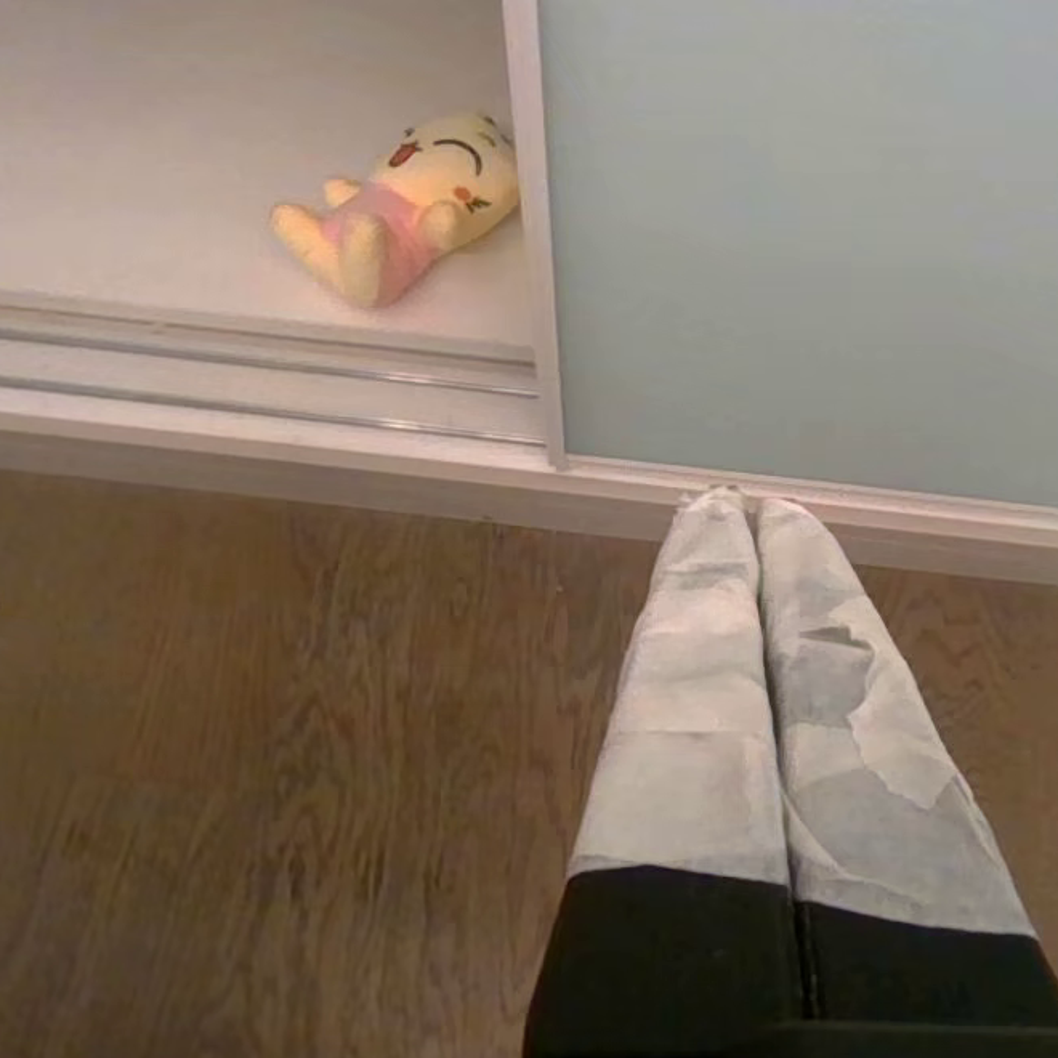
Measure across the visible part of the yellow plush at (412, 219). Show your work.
True size ≈ 7.5 cm
Edge pixels: (379, 162), (436, 259)
Size in pixels = √((436 − 379)² + (259 − 162)²) = 113 px
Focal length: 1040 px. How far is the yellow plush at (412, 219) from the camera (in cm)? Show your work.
Distance = focal length × true size / size in pixels = 1040 × 7.5 / 113 = 69.0 cm
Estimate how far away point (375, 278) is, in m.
0.696
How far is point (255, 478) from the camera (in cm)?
75.0
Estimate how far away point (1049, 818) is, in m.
0.691
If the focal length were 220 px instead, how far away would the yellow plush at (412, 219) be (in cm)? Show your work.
Distance = focal length × true size / size in pixels = 220 × 7.5 / 113 = 14.6 cm
